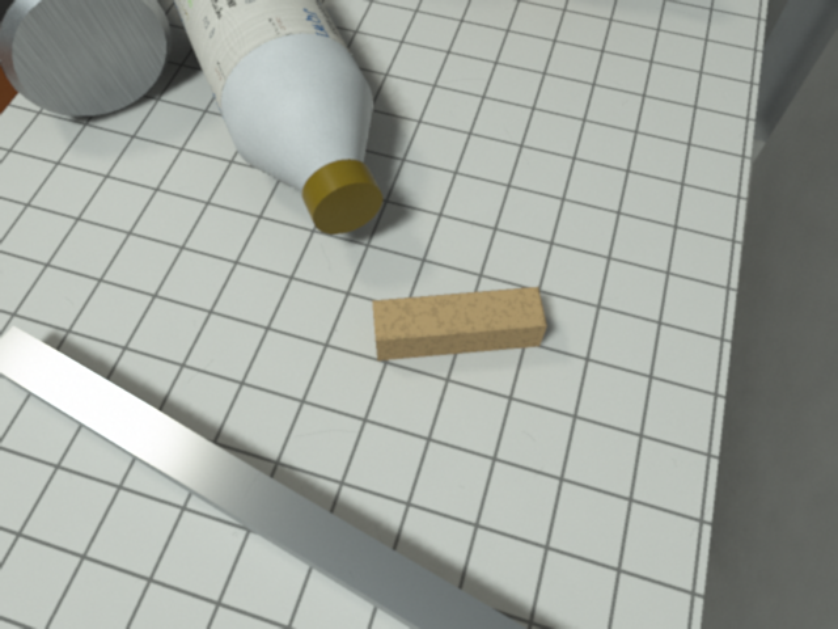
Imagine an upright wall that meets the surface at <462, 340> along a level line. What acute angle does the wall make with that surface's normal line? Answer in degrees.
90
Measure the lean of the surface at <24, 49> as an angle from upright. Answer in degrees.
0
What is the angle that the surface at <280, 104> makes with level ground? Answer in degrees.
37
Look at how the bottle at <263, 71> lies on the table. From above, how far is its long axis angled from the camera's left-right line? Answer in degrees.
66
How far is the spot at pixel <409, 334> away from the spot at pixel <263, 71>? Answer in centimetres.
11.9
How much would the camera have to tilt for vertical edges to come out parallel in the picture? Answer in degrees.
61
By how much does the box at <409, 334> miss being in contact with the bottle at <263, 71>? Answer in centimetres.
3.6
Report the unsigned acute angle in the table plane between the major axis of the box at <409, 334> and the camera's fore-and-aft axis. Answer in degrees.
83
